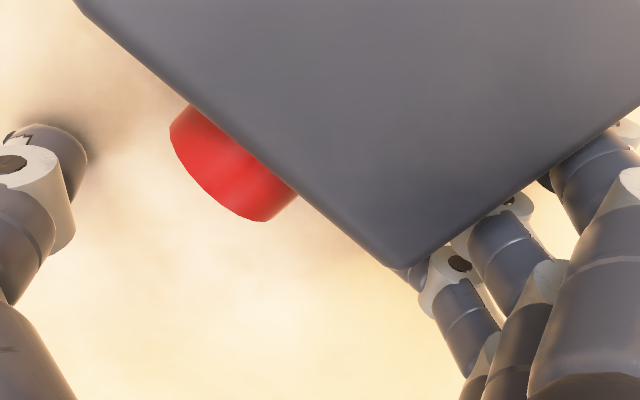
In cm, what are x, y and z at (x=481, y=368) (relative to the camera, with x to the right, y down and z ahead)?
(4.7, 4.9, 12.3)

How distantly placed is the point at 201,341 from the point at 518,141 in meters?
0.18

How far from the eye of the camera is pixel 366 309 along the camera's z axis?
213 mm

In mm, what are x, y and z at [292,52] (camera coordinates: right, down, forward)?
(-6, -30, 85)

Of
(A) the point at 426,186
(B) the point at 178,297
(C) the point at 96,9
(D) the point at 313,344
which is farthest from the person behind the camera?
(D) the point at 313,344

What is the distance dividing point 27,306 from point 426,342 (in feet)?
0.64

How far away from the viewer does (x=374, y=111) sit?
94 millimetres

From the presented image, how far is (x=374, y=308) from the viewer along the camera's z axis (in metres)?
0.21

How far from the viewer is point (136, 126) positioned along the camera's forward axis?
5.98 inches

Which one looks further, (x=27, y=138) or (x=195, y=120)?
(x=27, y=138)

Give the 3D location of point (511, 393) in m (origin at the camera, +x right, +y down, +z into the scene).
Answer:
(0.037, 0.037, 0.081)

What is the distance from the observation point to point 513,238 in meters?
0.12

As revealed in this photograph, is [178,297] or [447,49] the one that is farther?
[178,297]

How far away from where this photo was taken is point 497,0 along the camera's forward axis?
0.08 metres

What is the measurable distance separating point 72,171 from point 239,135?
0.07 metres

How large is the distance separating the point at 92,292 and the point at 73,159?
7.9 cm

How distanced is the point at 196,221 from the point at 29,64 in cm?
7.8

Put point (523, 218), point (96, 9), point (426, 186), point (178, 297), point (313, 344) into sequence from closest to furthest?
point (96, 9)
point (426, 186)
point (523, 218)
point (178, 297)
point (313, 344)

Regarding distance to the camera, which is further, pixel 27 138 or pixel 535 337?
pixel 27 138

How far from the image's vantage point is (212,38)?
0.08m

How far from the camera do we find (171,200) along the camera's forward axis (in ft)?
0.56

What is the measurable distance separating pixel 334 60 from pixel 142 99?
88 millimetres

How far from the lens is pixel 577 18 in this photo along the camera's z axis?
0.09 metres
